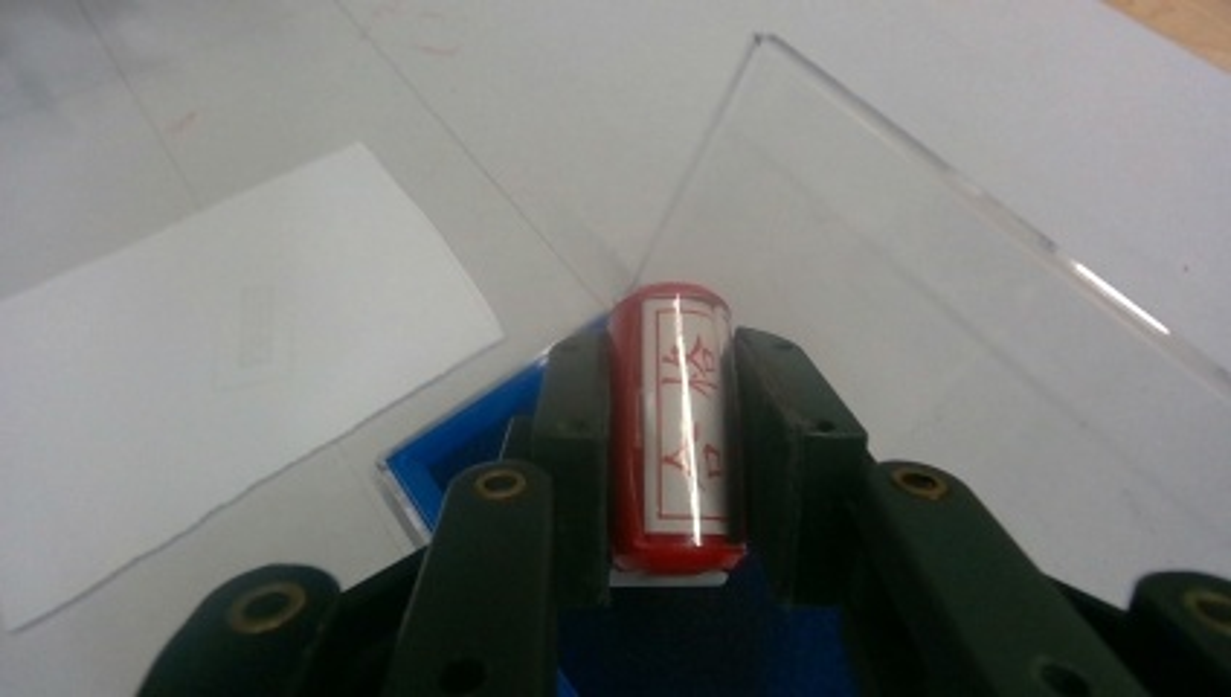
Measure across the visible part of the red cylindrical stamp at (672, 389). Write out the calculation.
Actual size: about 4.5 cm
Opposite edges: (669, 285), (678, 572)
Apparent size = sqrt((678 - 669)^2 + (572 - 285)^2) = 287 px
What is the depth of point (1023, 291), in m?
0.219
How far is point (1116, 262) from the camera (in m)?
0.228
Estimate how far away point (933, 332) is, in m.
0.209
